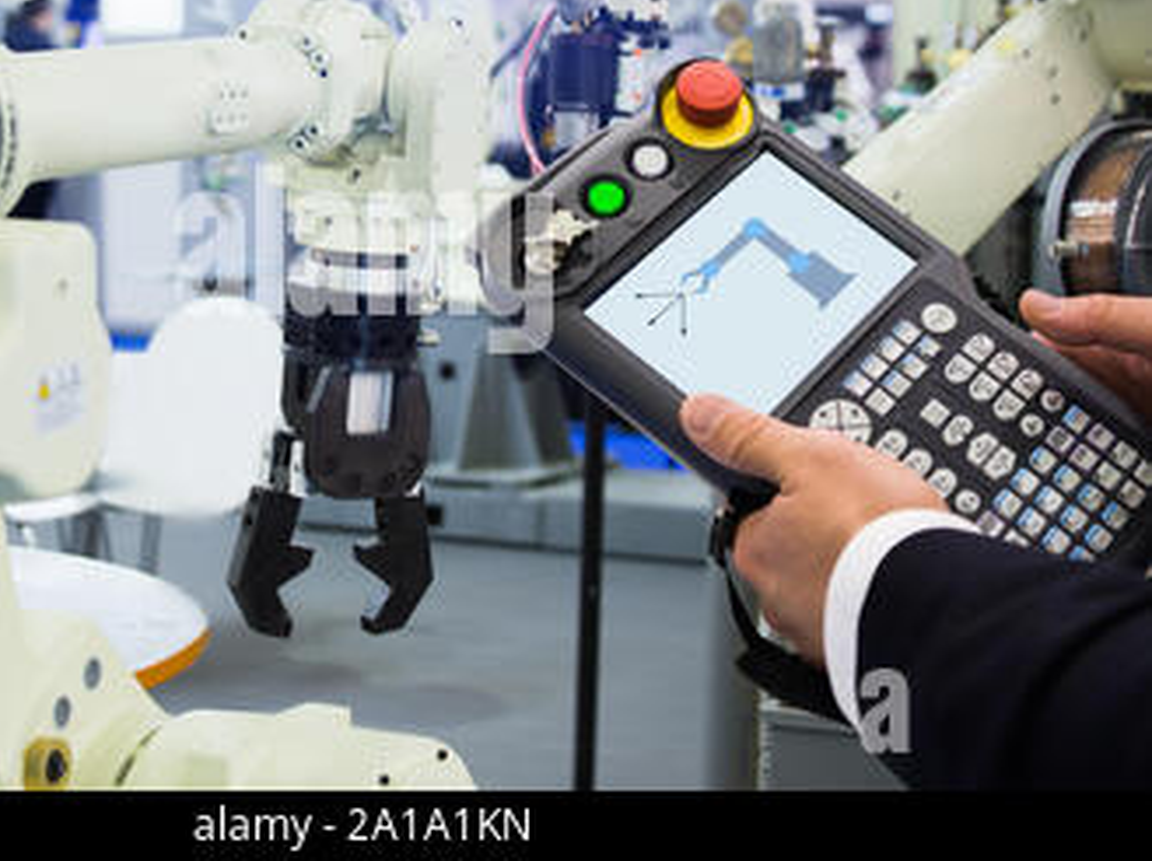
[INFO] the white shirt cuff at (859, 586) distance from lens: 1.25 m
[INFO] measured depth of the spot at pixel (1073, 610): 1.19 m
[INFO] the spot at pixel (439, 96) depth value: 1.68 m
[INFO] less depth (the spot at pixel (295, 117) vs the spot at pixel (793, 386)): the spot at pixel (793, 386)
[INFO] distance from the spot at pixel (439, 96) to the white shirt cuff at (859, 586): 0.50 m
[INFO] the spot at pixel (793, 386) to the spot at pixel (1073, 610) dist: 0.24 m
